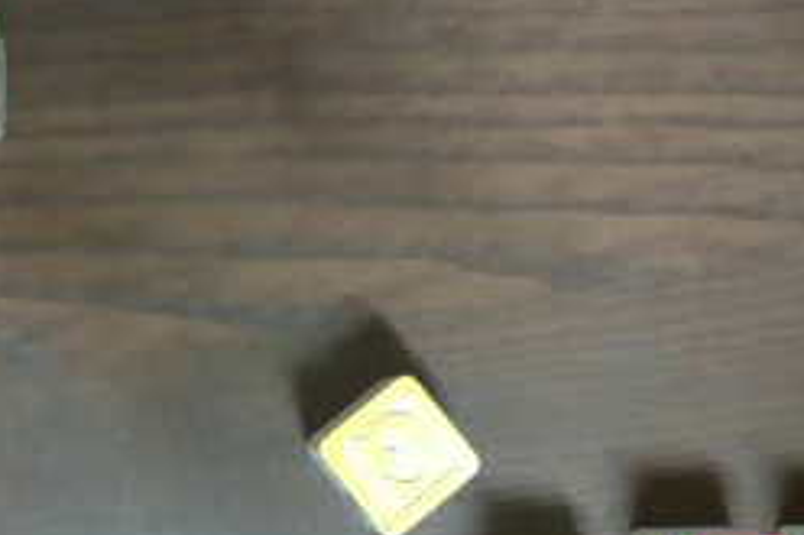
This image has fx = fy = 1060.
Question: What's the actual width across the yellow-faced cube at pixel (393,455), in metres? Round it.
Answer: Measured across, the yellow-faced cube at pixel (393,455) comes to 0.03m.

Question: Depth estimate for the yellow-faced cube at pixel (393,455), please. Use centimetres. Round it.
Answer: In this image, the depth of the yellow-faced cube at pixel (393,455) is roughly 26cm.

